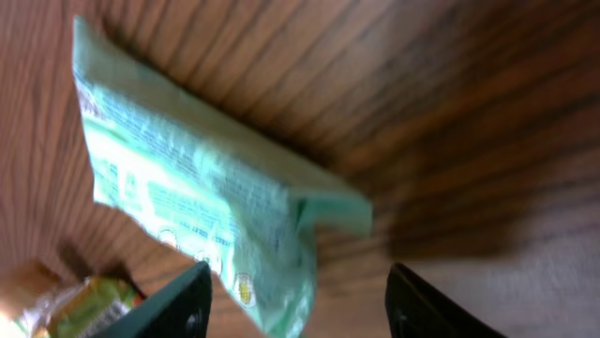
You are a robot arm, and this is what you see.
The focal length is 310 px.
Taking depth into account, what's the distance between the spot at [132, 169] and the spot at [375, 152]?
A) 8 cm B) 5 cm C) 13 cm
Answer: A)
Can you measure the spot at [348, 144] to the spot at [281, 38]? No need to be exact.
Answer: 4 cm
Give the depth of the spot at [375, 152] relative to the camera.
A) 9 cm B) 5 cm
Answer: A)
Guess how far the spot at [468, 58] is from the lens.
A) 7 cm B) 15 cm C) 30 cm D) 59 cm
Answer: A)
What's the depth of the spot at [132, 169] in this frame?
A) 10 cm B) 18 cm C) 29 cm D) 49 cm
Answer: A)
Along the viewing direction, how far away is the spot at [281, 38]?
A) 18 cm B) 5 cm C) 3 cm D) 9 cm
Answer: D)
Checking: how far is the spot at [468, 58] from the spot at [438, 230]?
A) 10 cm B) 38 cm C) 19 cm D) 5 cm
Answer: D)
